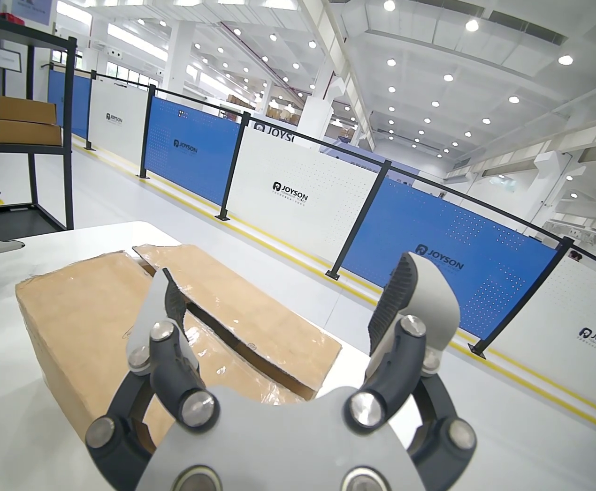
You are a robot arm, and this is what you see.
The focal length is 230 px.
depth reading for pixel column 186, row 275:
1.1 feet
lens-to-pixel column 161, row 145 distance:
8.8 feet
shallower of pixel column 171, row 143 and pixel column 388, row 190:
pixel column 388, row 190
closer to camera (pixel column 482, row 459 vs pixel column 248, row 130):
pixel column 482, row 459
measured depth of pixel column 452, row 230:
6.2 feet
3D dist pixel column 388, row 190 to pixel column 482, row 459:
5.9 feet
